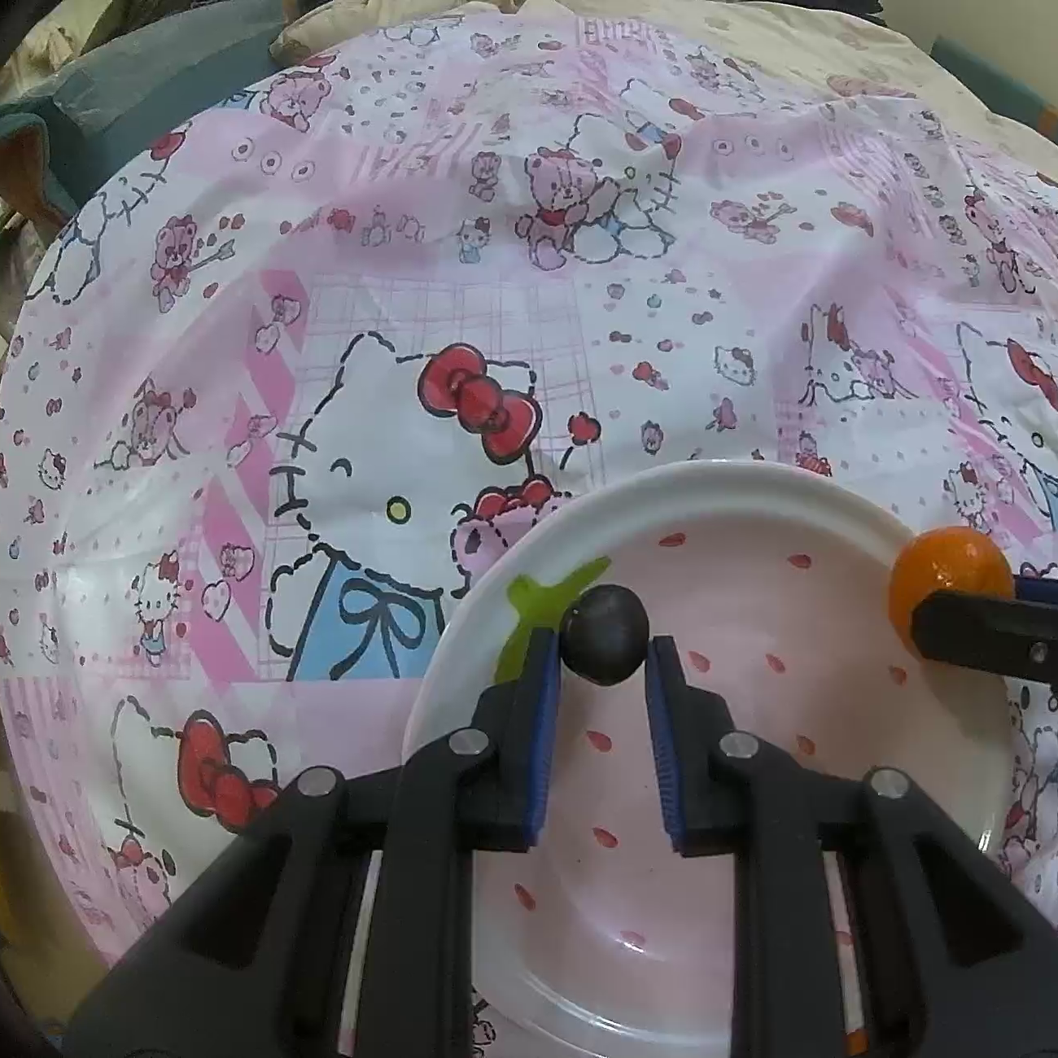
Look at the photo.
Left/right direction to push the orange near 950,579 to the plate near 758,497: left.
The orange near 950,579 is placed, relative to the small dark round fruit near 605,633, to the right in this shot.
